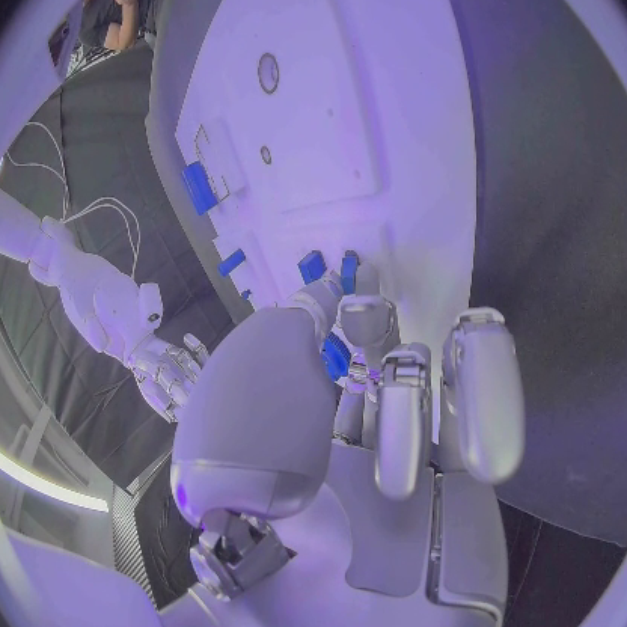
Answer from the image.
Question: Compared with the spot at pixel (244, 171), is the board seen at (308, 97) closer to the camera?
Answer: yes

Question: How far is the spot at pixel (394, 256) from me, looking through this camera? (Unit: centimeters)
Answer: 12.4

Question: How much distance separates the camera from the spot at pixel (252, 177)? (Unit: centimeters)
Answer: 18.0

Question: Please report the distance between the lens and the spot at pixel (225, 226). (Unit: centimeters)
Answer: 29.5

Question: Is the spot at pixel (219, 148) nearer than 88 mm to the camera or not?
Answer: no

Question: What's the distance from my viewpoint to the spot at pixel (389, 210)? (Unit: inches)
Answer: 4.4

